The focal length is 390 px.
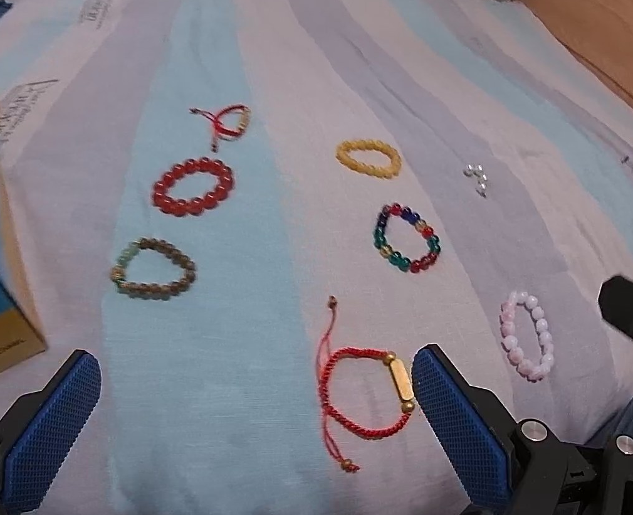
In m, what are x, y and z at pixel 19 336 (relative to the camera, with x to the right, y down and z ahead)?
(-0.188, 0.054, 0.191)

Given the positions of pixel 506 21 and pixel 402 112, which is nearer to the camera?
pixel 402 112

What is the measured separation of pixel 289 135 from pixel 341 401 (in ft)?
0.960

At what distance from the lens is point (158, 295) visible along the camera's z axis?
262mm

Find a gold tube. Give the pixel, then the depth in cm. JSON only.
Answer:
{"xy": [401, 380], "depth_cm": 24.7}

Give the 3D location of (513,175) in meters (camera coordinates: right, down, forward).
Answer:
(0.250, -0.099, 0.431)

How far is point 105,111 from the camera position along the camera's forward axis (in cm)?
42.3

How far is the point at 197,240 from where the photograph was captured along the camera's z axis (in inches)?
11.80

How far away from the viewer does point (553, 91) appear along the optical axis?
70.4cm

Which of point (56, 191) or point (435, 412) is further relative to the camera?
point (56, 191)

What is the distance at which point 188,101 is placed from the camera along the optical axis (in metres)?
0.451

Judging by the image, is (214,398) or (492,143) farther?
(492,143)

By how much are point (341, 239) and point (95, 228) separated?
0.693 ft

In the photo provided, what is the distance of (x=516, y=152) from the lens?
0.472 m

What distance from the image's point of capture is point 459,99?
56.4cm

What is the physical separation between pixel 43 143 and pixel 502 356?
1.723ft

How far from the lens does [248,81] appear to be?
512mm

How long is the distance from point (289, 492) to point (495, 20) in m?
1.364
